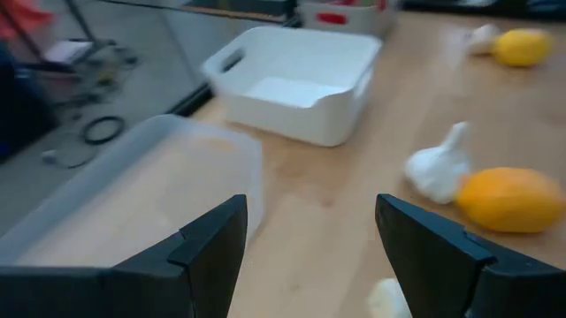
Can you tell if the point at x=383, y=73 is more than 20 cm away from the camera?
Yes.

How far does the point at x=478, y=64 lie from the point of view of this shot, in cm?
43.4 cm.

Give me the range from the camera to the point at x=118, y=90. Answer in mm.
2244 mm.

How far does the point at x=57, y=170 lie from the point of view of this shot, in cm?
166.2 cm.

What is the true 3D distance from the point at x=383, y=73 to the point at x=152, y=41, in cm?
306.5 cm.

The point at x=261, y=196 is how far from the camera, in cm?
29.6 cm.

